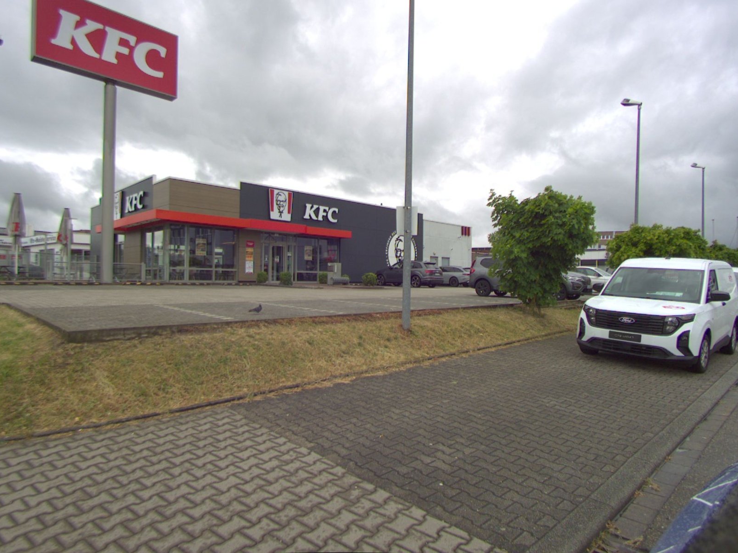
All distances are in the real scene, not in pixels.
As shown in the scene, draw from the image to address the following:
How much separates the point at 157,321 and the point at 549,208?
884 cm

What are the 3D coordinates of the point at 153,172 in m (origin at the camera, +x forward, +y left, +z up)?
(24.09, 11.72, 5.42)

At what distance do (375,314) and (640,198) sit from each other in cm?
1433

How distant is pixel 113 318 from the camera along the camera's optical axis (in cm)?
692

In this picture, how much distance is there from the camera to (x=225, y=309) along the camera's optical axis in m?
8.85

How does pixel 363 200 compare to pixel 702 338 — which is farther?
pixel 363 200

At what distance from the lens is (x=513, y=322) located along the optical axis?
419 inches

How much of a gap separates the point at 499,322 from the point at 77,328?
8.08 meters

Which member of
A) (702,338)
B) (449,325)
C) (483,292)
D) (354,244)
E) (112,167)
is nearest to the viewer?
(702,338)

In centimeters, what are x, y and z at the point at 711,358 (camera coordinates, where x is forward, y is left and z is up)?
(847, -599, -138)

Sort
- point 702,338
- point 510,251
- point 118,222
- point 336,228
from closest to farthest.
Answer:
point 702,338, point 510,251, point 118,222, point 336,228

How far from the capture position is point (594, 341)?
26.0ft

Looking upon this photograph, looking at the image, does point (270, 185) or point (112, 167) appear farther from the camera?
point (270, 185)

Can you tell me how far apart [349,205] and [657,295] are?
2511cm

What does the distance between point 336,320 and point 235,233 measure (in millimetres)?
19730

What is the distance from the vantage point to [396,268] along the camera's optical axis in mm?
30415

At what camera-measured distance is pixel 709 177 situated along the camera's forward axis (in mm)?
28042

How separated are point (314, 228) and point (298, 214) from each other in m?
1.46

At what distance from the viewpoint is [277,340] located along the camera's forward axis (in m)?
6.29

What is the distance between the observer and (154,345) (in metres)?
5.29

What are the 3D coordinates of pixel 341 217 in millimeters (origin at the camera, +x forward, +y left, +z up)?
(31170, 1921, 3906)

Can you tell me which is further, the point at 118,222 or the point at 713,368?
the point at 118,222

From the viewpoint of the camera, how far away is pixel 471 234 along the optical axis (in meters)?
43.4
